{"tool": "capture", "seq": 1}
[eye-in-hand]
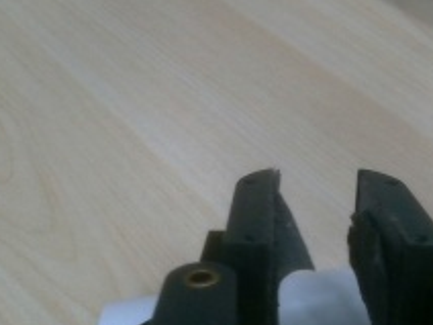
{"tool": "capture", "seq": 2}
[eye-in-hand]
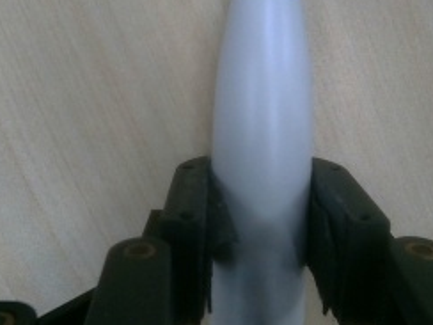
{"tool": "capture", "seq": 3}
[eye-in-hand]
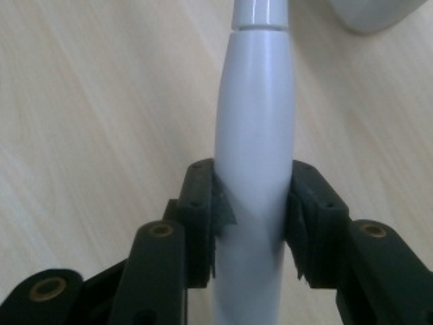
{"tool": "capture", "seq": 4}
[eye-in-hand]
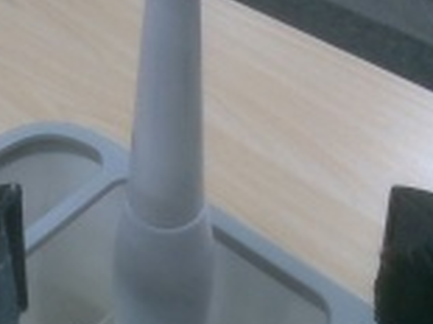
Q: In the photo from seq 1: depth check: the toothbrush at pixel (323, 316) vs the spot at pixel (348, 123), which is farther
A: the spot at pixel (348, 123)
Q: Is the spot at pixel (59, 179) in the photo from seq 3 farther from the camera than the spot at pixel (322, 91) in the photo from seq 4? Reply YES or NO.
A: NO
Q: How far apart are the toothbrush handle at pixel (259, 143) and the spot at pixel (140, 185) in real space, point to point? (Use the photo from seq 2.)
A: 4.5 cm
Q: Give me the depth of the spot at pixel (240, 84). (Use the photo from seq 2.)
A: 8.2 cm
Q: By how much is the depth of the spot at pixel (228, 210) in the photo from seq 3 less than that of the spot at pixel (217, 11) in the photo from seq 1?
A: 13.6 cm
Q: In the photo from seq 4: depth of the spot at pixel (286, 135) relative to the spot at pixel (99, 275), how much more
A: 15.7 cm
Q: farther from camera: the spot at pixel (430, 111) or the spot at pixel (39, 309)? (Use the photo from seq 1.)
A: the spot at pixel (430, 111)
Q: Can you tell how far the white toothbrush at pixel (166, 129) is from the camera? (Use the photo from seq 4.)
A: 10.3 cm
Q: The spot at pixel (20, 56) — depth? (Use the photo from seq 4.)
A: 38.7 cm
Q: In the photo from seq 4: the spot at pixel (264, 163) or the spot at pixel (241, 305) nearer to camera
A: the spot at pixel (241, 305)
